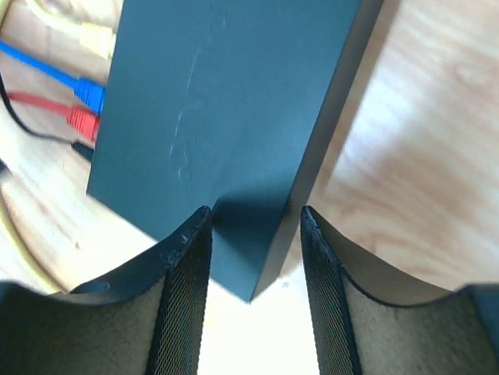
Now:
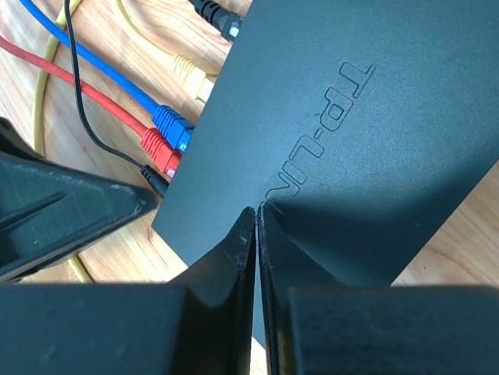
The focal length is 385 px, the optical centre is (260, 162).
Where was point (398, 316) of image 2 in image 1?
on the gripper
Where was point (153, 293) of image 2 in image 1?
on the gripper
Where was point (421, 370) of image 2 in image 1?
on the gripper
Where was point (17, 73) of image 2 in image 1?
out of view
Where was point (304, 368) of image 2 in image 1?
on the gripper
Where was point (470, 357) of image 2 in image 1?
on the gripper
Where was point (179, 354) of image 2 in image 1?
on the gripper
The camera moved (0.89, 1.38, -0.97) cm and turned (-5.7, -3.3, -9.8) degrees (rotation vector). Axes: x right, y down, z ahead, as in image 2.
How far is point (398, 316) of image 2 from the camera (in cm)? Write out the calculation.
Same point in image 1: it moves with the camera, so can't triangulate
Estimated depth ≈ 3.2 cm
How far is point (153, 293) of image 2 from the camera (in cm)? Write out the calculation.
Same point in image 1: it moves with the camera, so can't triangulate
Estimated depth ≈ 3.4 cm
